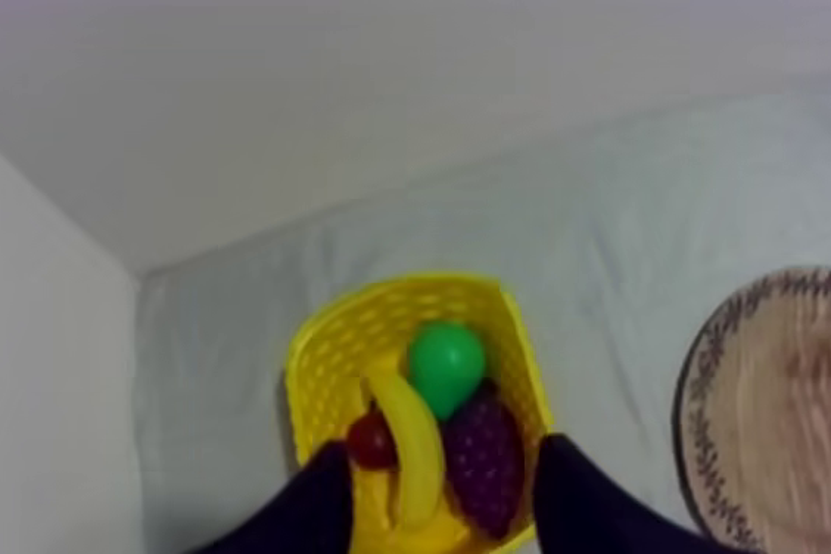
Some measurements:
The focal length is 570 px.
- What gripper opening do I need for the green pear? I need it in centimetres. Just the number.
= 7.0
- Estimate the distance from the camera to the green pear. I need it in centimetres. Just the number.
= 47.1
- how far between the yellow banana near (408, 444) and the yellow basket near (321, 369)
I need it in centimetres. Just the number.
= 9.5
